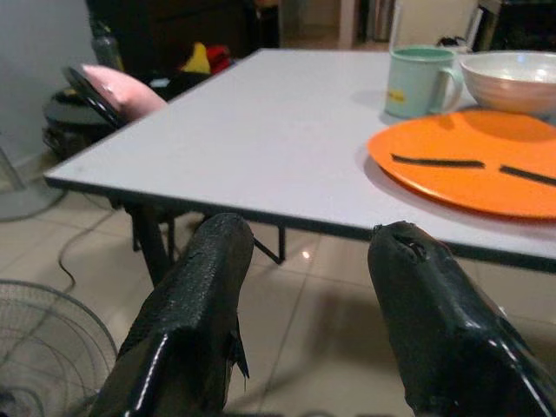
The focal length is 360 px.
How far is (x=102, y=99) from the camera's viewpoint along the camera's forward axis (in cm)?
81.0

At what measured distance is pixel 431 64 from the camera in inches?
17.14

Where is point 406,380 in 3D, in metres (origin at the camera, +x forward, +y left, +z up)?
(0.075, -0.026, -0.036)

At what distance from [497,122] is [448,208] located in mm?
185

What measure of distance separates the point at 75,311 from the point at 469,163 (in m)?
0.691

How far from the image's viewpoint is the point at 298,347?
0.950 m

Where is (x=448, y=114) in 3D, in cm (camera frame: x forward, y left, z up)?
(45.6, -21.3, 11.9)

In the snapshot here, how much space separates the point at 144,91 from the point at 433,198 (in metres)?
0.773

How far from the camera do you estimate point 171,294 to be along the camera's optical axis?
6.4 cm

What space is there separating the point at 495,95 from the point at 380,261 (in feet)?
1.422

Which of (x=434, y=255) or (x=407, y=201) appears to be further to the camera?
(x=407, y=201)

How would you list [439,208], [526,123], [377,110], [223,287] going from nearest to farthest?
1. [223,287]
2. [439,208]
3. [526,123]
4. [377,110]

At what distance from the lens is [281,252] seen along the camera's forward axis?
120.1 cm

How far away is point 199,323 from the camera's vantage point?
5.9 cm

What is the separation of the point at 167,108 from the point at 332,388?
733mm

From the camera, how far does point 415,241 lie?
0.079 m

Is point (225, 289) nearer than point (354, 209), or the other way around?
point (225, 289)

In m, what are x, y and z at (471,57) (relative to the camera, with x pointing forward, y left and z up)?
(0.497, -0.264, 0.209)

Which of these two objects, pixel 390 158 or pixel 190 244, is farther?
pixel 390 158

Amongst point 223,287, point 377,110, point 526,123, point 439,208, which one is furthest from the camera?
point 377,110

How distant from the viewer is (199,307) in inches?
2.39

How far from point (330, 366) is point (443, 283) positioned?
3.051 ft

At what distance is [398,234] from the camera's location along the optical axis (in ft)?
0.277
